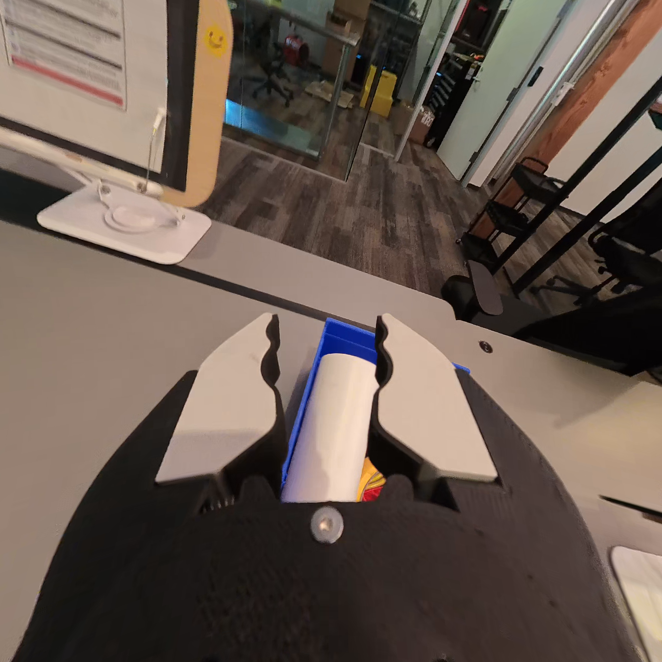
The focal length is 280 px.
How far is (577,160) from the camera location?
367.9 centimetres

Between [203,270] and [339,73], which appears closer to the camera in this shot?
[203,270]

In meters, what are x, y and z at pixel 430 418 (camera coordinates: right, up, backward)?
(0.027, -0.024, -0.075)

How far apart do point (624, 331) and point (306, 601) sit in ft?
3.221

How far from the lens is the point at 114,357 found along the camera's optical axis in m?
0.353

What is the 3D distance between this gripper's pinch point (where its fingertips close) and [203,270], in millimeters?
419

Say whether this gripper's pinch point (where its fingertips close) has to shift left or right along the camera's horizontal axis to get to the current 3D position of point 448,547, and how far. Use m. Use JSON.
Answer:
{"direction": "right", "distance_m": 0.021}

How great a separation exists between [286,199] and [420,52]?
4.502 metres

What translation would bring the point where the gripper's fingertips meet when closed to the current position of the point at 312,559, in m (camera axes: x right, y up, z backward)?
(-0.002, -0.045, 0.099)

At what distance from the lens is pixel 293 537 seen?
4.9 cm

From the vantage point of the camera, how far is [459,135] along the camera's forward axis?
376.0cm

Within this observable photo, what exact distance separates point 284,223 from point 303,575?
205.4 cm

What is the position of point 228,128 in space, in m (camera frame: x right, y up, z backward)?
(-0.968, 1.921, -2.629)

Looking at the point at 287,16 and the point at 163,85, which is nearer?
the point at 163,85

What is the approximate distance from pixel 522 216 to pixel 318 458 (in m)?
2.602

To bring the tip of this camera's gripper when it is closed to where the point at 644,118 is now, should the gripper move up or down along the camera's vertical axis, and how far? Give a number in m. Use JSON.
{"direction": "up", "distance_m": 2.525}

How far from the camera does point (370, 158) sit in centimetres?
323.6

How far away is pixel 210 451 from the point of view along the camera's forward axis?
0.067 m

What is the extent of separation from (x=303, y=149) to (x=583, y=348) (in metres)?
2.802

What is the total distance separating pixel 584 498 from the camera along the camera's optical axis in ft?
1.542

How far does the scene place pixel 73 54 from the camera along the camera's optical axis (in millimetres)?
306

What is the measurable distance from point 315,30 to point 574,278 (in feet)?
10.468

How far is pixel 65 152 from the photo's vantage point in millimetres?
348

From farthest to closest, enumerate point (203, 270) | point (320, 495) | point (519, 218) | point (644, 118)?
point (644, 118)
point (519, 218)
point (203, 270)
point (320, 495)

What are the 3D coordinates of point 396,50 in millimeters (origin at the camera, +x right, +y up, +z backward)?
(1033, 4436, -4392)

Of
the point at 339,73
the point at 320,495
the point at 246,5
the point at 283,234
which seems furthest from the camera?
the point at 246,5

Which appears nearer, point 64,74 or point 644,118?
point 64,74
